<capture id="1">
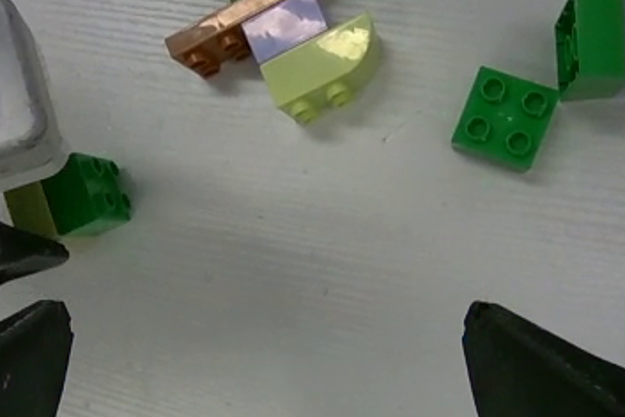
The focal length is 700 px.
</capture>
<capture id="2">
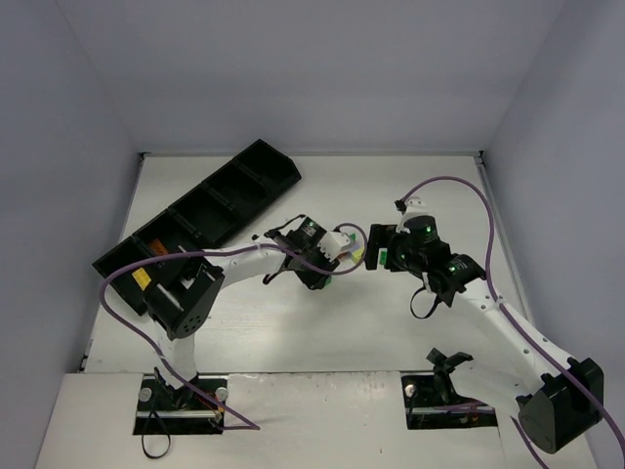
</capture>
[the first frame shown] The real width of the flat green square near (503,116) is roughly 3.1 cm.
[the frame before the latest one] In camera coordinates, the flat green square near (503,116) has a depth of 26.3 cm.
